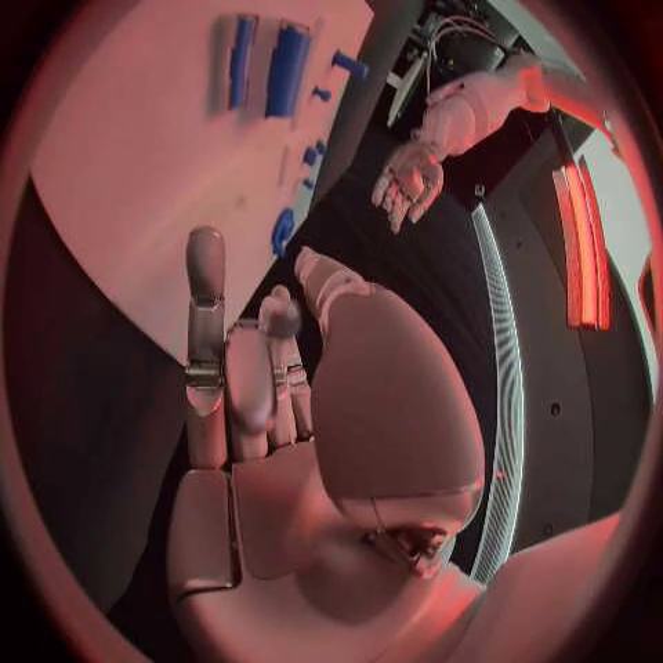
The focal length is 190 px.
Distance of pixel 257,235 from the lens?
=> 23.9 cm
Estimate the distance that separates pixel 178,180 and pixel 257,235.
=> 16.2 cm
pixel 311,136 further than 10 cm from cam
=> yes
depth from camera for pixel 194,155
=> 8.1 cm
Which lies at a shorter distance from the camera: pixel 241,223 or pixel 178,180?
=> pixel 178,180
